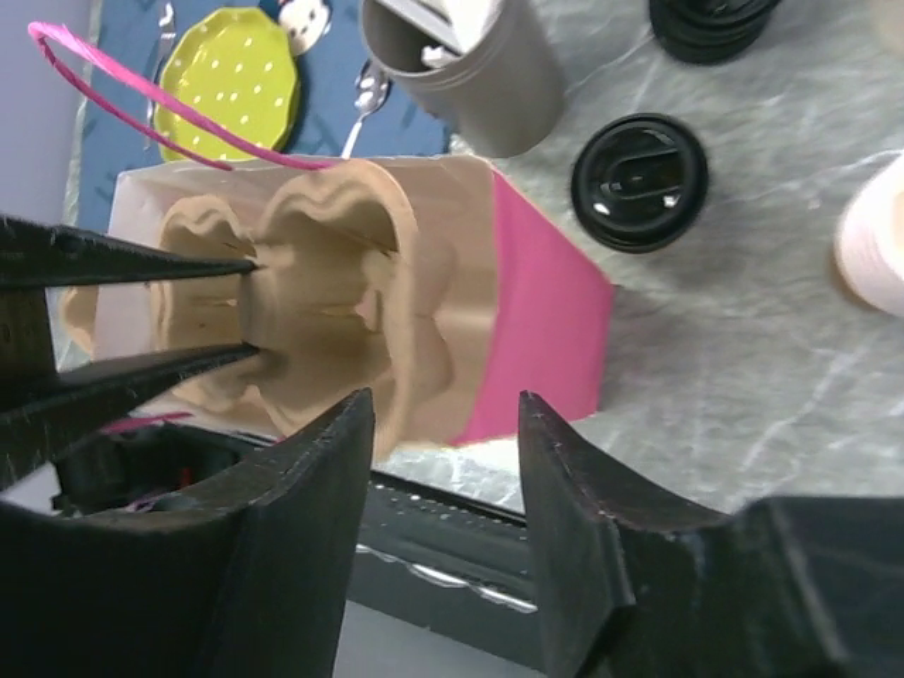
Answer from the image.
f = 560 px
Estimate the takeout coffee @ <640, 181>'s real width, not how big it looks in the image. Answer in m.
0.085 meters
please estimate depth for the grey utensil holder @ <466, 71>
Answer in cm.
35.3 centimeters
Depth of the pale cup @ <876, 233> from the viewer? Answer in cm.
25.3 centimeters
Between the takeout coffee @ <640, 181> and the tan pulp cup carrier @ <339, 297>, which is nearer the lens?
the tan pulp cup carrier
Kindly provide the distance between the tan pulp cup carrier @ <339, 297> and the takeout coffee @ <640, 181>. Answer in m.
0.211 meters
